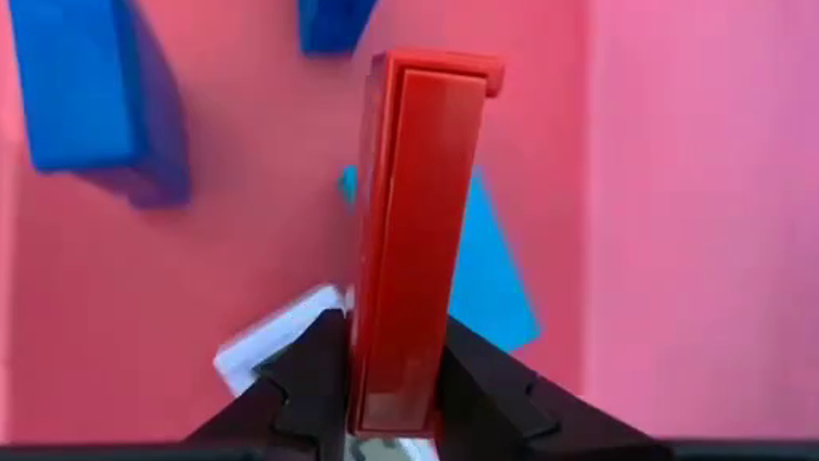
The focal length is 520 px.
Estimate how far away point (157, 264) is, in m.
0.14
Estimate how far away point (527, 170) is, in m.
0.16
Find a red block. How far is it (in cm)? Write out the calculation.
Location: (416, 234)
Edge pixels: (363, 436), (440, 52)
Apparent size = sqrt((440 - 363)**2 + (436 - 52)**2) = 392 px
True size ~ 6.1 cm
Distance = focal length * true size / apparent size = 520 * 6.1 / 392 = 8.1 cm
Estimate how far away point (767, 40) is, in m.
0.17
